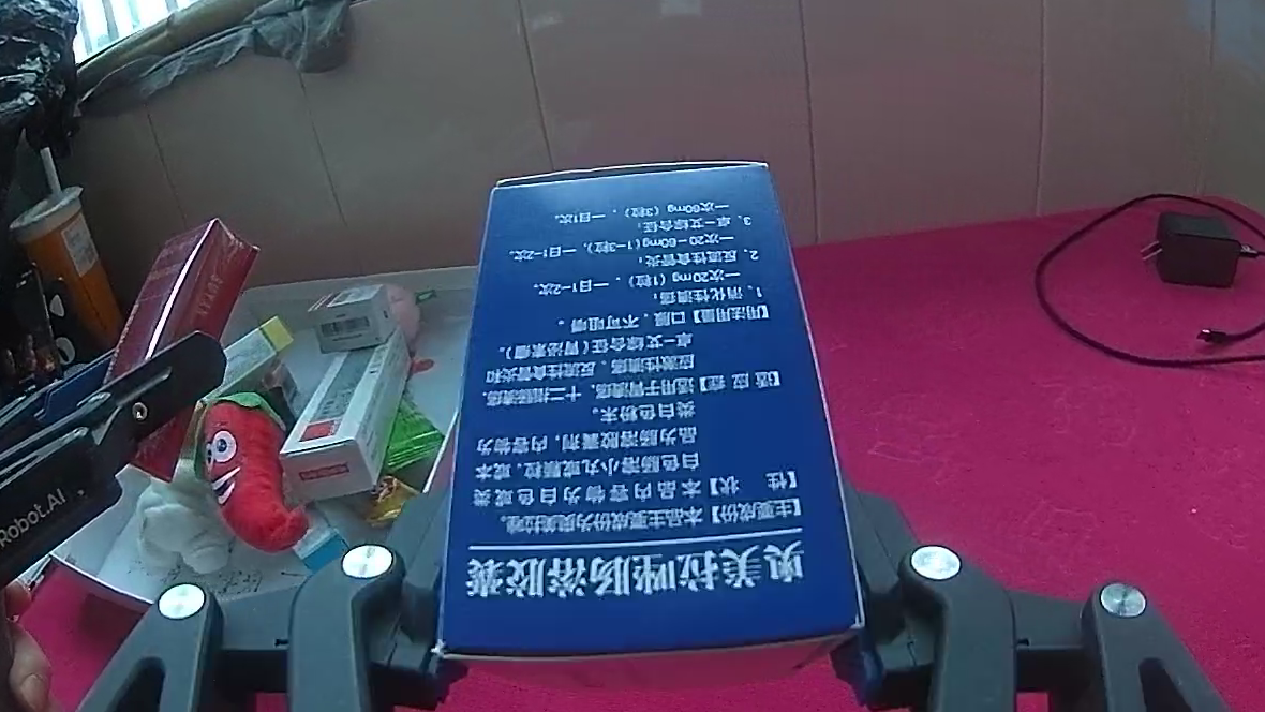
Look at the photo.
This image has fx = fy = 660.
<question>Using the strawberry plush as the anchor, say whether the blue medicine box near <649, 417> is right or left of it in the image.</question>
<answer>Right.</answer>
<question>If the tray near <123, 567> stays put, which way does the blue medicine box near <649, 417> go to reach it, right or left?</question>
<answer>Left.</answer>
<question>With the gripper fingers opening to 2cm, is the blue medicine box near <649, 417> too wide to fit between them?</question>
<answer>Yes.</answer>
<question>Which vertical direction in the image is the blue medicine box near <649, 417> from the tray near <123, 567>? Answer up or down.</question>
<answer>Up.</answer>
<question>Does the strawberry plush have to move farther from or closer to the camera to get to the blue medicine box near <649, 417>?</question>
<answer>Closer.</answer>
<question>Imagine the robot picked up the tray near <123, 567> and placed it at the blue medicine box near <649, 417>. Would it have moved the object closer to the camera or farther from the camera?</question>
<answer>Closer.</answer>
